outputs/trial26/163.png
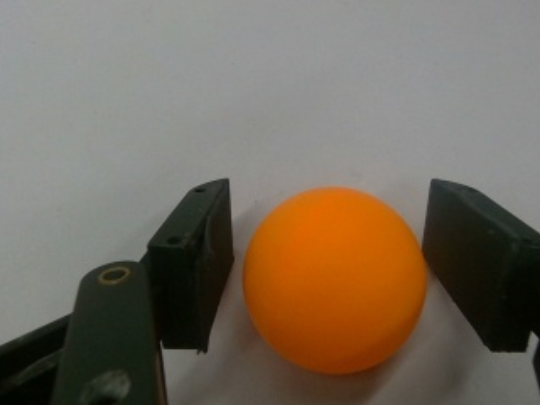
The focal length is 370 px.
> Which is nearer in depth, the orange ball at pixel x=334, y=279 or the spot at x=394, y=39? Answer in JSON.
{"value": "orange ball at pixel x=334, y=279"}
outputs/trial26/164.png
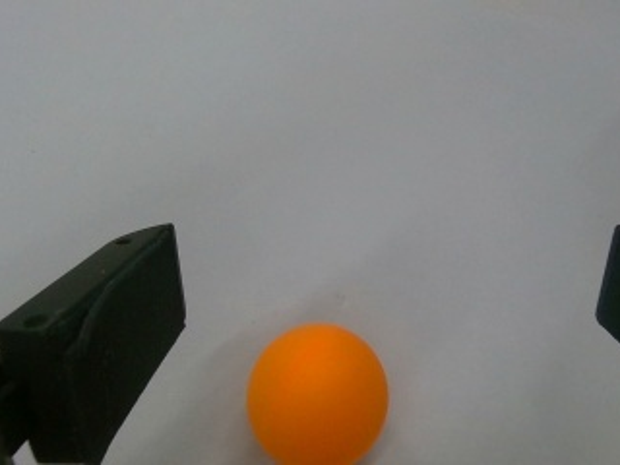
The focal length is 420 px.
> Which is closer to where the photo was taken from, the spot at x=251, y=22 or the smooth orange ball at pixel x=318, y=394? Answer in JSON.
{"value": "smooth orange ball at pixel x=318, y=394"}
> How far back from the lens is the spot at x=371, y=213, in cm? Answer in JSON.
{"value_cm": 18.6}
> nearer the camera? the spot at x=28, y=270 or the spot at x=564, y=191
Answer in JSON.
{"value": "spot at x=28, y=270"}
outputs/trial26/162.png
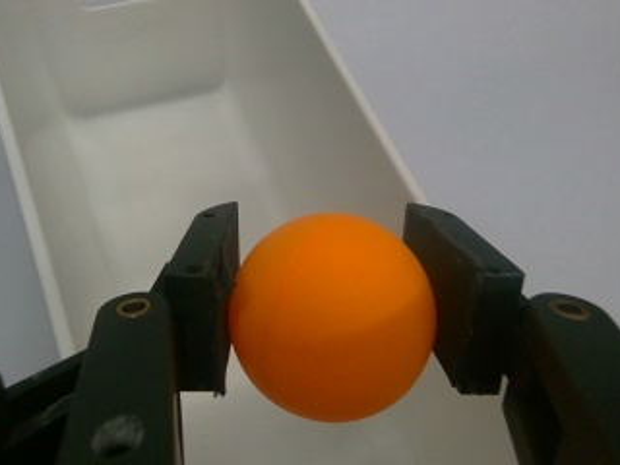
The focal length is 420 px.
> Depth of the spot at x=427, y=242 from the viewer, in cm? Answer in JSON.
{"value_cm": 9.6}
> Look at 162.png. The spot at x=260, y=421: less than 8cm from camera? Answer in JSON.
{"value": false}
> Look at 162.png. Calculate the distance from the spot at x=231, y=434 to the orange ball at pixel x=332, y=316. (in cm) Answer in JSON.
{"value_cm": 12.2}
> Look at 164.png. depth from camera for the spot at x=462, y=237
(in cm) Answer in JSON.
{"value_cm": 18.3}
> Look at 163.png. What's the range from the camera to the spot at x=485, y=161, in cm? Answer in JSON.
{"value_cm": 12.0}
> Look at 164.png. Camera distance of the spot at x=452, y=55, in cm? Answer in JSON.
{"value_cm": 26.1}
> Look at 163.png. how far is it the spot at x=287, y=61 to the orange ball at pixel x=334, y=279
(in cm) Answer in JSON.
{"value_cm": 10.7}
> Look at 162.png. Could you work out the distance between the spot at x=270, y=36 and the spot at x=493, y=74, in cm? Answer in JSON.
{"value_cm": 18.3}
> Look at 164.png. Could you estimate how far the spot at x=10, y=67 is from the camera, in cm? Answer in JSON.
{"value_cm": 21.9}
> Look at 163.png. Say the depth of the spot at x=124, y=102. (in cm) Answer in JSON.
{"value_cm": 14.2}
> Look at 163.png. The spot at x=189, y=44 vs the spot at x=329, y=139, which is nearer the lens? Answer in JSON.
{"value": "spot at x=329, y=139"}
